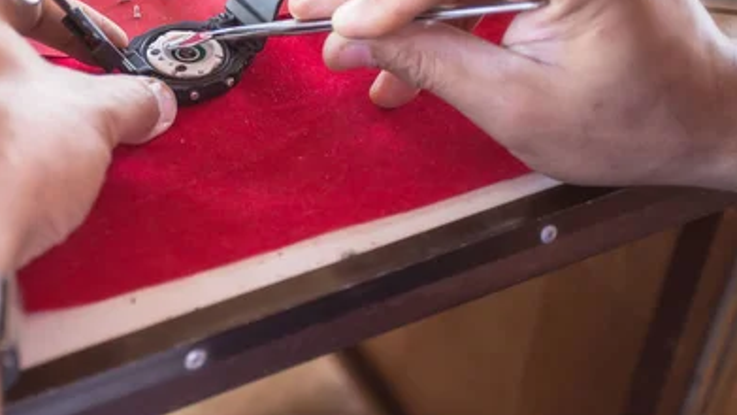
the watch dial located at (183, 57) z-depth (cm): 53
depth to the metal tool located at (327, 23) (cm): 51
